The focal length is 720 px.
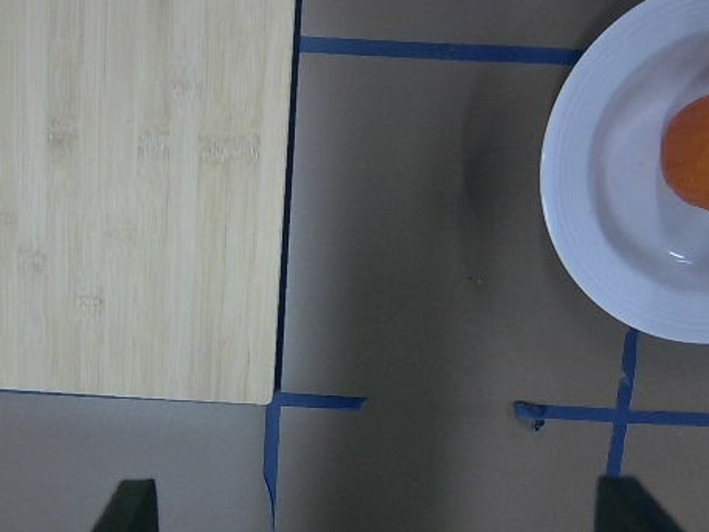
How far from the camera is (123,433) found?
49.8 centimetres

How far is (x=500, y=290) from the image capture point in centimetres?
48.7

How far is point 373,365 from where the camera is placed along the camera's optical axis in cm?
49.4

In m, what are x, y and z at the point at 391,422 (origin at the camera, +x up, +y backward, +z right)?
(-0.108, -0.504, 0.025)

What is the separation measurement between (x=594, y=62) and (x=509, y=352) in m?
0.20

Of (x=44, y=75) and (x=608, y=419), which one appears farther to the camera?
(x=608, y=419)

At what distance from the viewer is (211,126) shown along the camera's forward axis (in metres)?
0.44

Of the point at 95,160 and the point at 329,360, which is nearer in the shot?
the point at 95,160

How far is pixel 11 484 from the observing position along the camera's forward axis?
50.4 cm

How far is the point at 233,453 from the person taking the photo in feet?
1.66

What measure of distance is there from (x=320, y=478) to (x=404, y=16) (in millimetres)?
317

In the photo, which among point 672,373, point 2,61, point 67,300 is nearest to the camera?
point 2,61

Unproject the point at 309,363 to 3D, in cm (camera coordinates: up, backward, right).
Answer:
(-6.6, -49.2, -3.1)

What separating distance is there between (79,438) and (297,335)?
170 mm

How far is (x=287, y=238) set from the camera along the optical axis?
472 millimetres

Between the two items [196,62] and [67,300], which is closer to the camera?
[196,62]

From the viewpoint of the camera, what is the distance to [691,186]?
0.42 metres

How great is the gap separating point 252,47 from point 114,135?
0.10 metres

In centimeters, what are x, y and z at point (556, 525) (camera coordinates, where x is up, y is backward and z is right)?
(-18.4, -52.8, 14.3)

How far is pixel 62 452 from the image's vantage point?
50.0 centimetres

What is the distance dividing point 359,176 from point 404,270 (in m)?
0.07

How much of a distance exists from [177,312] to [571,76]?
11.22 inches

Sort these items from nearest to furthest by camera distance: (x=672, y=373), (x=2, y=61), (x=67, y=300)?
(x=2, y=61) → (x=67, y=300) → (x=672, y=373)
